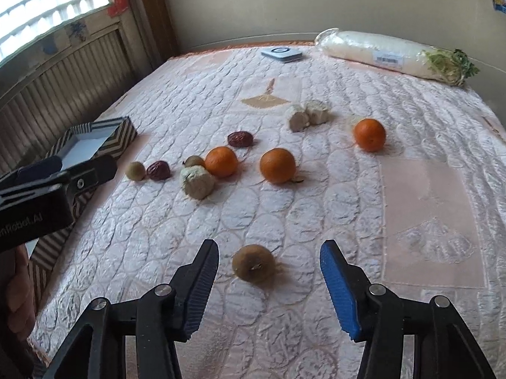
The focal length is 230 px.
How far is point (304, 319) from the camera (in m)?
0.128
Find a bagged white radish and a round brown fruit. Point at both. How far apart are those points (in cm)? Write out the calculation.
Bagged white radish: pixel (404, 56), depth ~ 30.6 cm
Round brown fruit: pixel (254, 263), depth ~ 14.1 cm
Offset across the image ~ 38.4 cm
Depth offset = 30.6 - 14.1 = 16.5 cm
Total distance = sqrt(offset across the image**2 + depth offset**2) = sqrt(38.4**2 + 16.5**2) = 41.8 cm
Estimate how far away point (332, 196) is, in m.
0.190
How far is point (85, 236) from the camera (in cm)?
19.8
